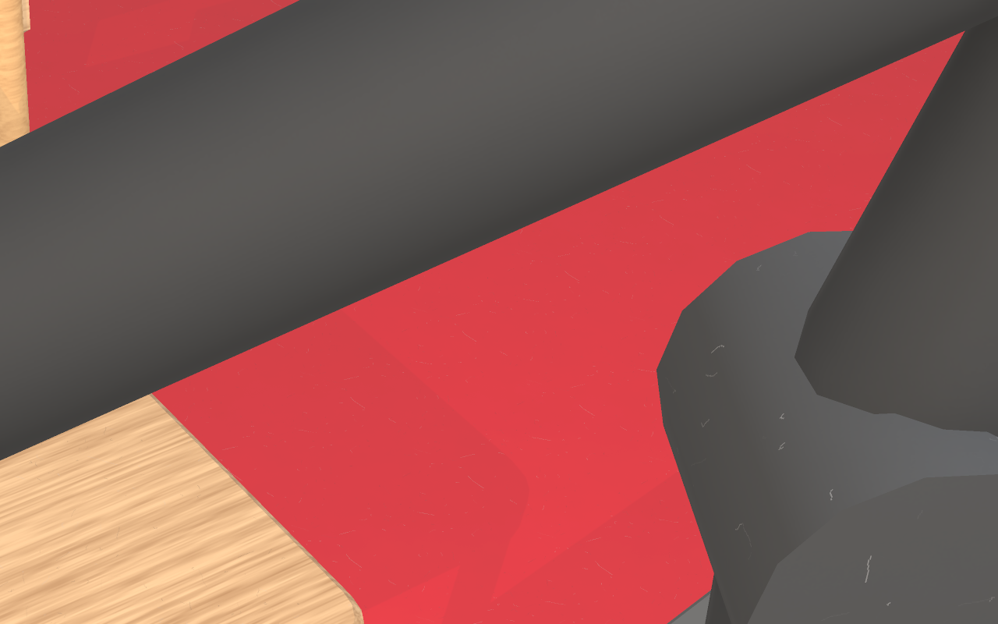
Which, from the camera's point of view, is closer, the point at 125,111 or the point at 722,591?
the point at 125,111

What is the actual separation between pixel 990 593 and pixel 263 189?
0.519 ft

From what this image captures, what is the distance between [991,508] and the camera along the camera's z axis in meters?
0.410

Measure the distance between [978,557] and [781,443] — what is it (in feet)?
0.139

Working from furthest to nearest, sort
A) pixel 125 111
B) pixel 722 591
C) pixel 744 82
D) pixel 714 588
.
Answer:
pixel 714 588 → pixel 722 591 → pixel 125 111 → pixel 744 82

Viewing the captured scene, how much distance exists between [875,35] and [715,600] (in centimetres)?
14.9

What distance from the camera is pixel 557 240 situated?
8.093ft

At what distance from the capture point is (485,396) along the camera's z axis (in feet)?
7.337

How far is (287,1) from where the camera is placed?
9.367 feet

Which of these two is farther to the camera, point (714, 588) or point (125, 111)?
point (714, 588)

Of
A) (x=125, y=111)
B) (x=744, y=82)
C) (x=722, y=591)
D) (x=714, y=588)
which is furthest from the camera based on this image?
(x=714, y=588)

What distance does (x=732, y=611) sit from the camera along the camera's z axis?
0.435 m

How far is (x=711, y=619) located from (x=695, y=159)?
216.6 cm

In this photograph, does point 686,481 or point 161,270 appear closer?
point 161,270

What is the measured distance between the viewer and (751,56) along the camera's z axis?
37.3 centimetres

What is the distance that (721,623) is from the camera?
470 millimetres

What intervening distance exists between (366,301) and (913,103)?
0.814 metres

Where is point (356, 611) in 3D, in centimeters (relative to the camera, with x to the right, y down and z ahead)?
(-8.5, 17.9, 133.2)

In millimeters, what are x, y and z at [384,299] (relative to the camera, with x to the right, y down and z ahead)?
(-121, -13, 2355)

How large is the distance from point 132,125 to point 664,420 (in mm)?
144

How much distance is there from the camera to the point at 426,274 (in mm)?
2397

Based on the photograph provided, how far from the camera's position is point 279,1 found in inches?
112.28

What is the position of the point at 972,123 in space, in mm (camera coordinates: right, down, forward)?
(84, -33, 396)
